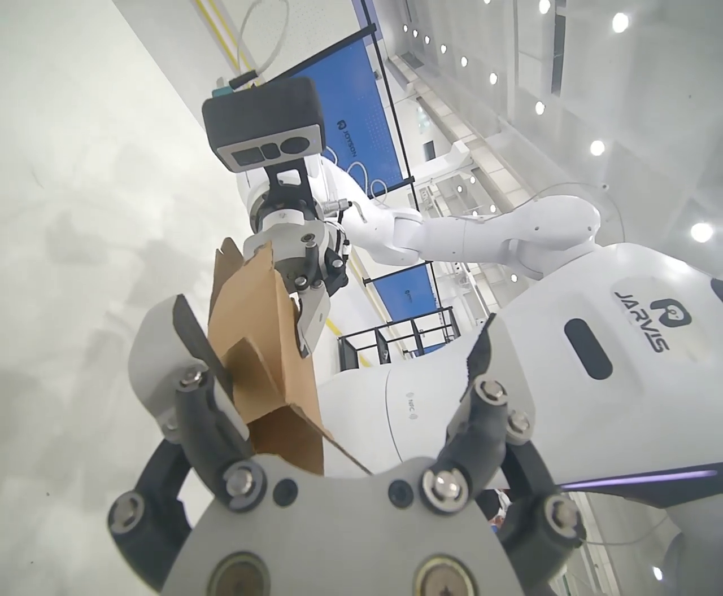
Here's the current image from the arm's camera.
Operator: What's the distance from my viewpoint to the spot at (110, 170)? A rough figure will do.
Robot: 0.3 m
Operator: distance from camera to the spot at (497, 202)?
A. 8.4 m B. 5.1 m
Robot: B.
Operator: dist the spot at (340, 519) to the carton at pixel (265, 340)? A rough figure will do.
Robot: 0.1 m
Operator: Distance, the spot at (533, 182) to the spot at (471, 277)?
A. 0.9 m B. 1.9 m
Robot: B.
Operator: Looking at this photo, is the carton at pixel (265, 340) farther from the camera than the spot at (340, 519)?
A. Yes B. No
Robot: A.
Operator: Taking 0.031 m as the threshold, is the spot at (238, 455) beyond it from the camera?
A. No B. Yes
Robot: B.
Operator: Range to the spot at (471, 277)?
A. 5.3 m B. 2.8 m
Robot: A.
